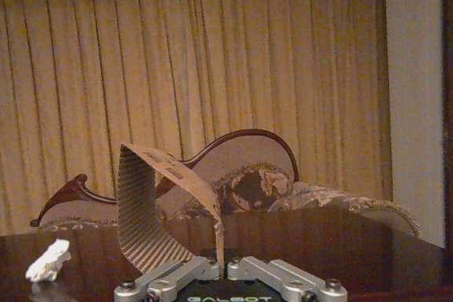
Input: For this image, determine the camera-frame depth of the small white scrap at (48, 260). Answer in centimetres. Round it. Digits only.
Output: 44
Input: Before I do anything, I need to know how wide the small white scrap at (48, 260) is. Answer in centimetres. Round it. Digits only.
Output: 4
